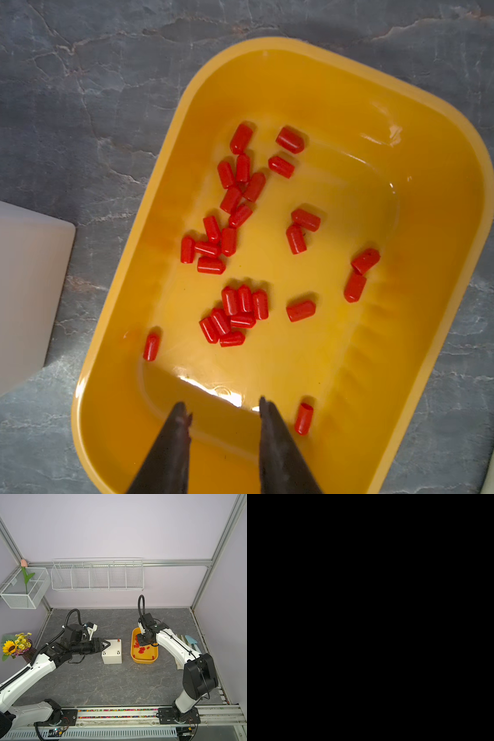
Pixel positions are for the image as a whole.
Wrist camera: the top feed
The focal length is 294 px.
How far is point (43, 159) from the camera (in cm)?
22.2
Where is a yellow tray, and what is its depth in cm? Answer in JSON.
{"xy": [457, 136], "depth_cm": 14.8}
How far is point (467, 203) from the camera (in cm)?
15.6
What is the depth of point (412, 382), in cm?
15.4
